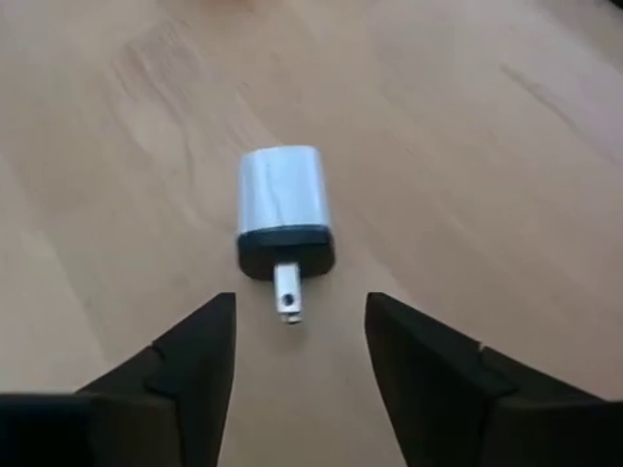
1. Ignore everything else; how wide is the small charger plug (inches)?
1.0in.
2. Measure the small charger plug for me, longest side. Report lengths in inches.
2.1in.
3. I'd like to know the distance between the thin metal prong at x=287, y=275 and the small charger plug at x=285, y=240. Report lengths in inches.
0.5in.
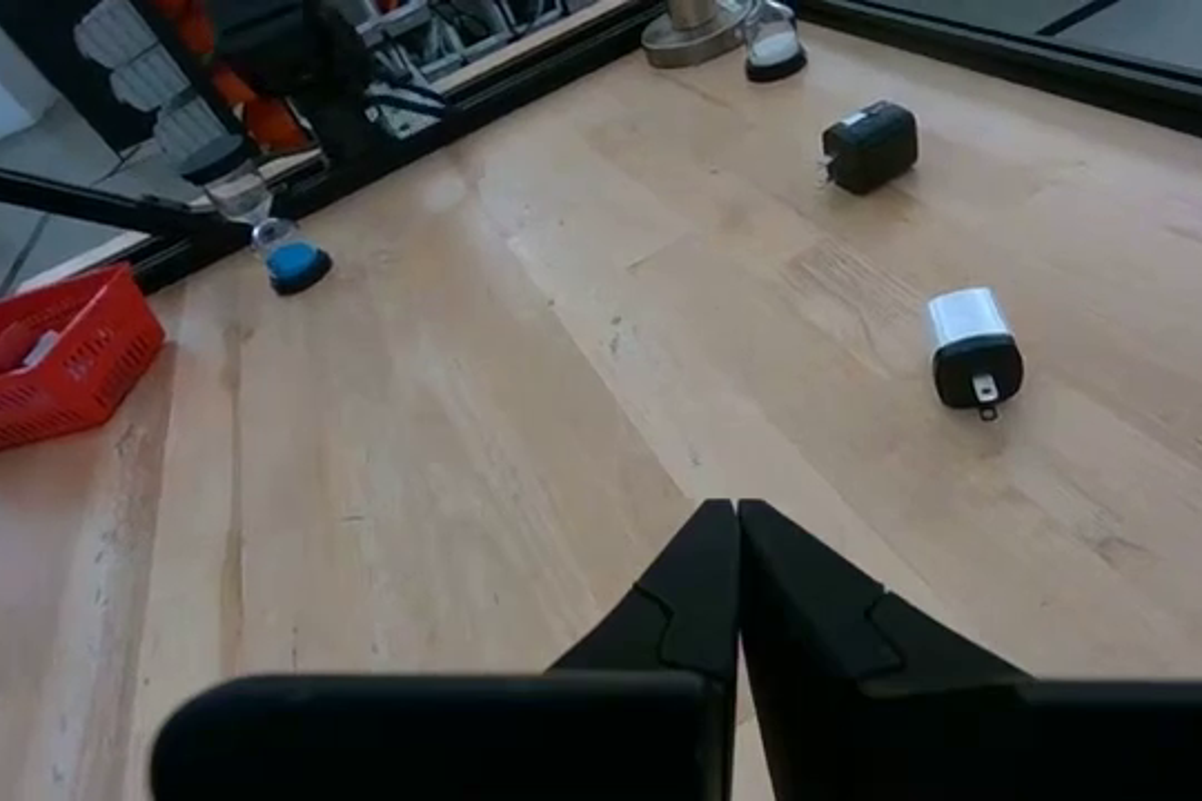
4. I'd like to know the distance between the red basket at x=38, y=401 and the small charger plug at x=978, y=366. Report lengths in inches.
20.9in.
